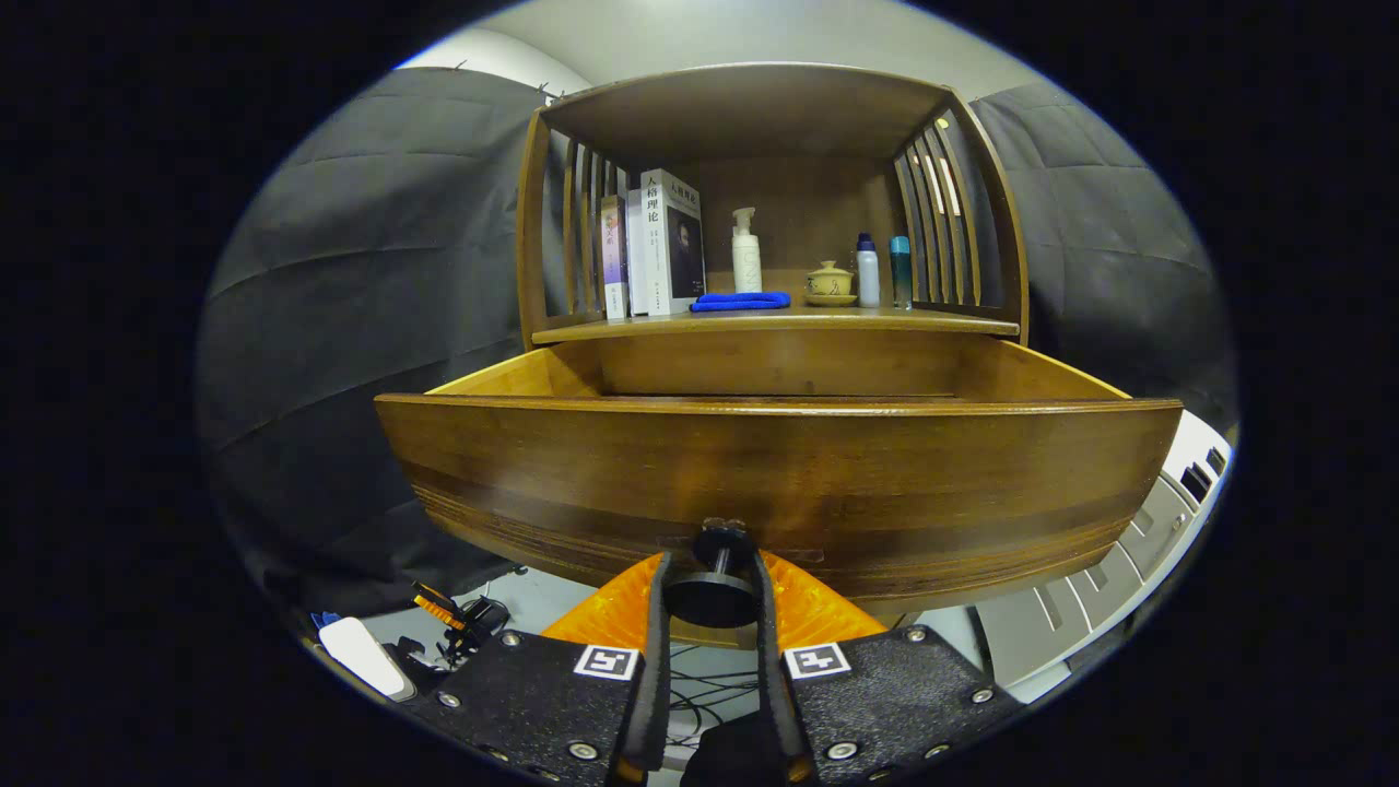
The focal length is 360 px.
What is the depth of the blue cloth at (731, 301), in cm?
54.0
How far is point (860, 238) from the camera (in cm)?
46.4
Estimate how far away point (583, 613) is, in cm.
8.3
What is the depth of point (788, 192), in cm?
54.4
